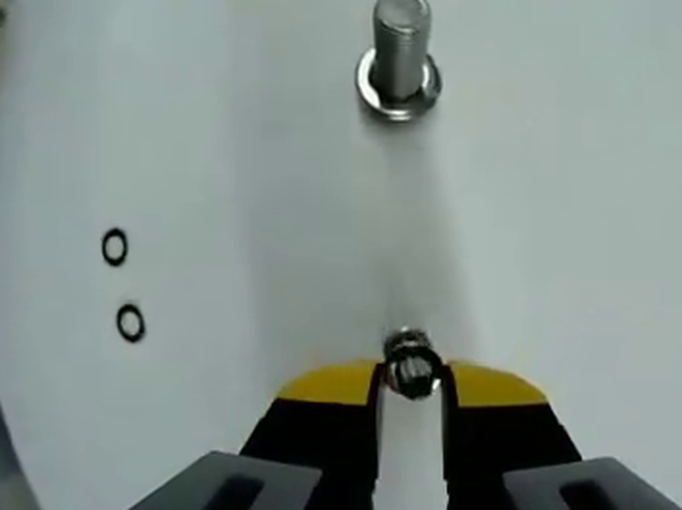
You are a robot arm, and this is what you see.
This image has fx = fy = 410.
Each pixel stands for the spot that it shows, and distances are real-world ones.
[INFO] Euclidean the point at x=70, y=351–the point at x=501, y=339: 21.8 cm
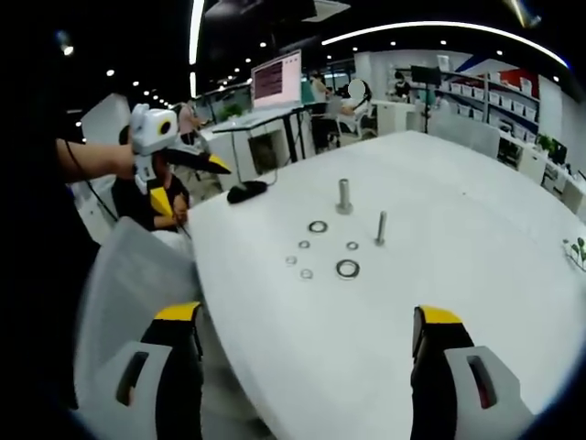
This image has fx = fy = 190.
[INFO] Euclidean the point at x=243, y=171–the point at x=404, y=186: 180.2 cm
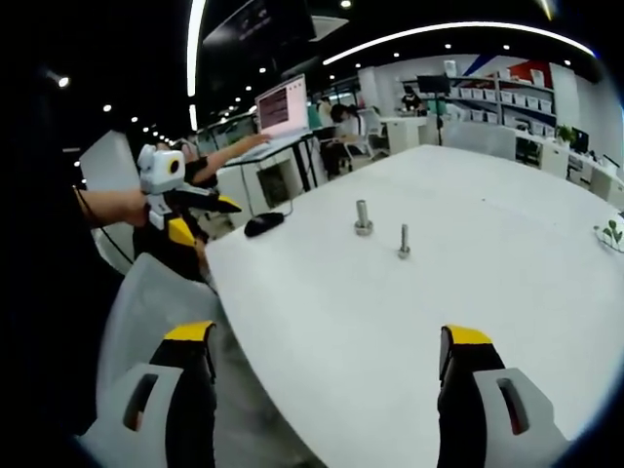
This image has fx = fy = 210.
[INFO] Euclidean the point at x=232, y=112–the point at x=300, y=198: 453.3 cm
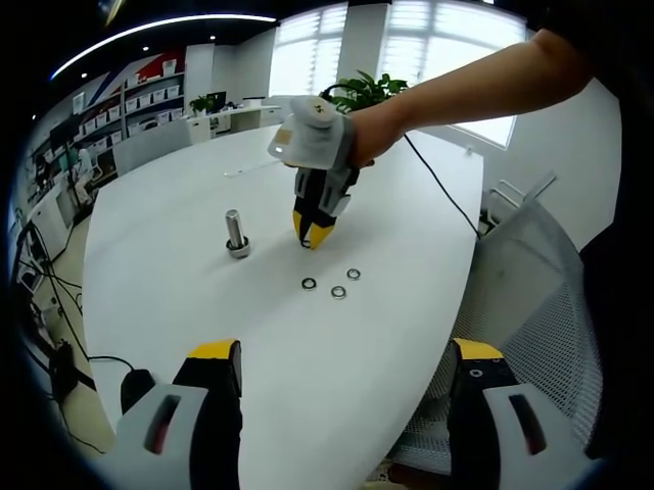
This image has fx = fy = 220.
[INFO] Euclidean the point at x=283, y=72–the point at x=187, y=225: 442.6 cm
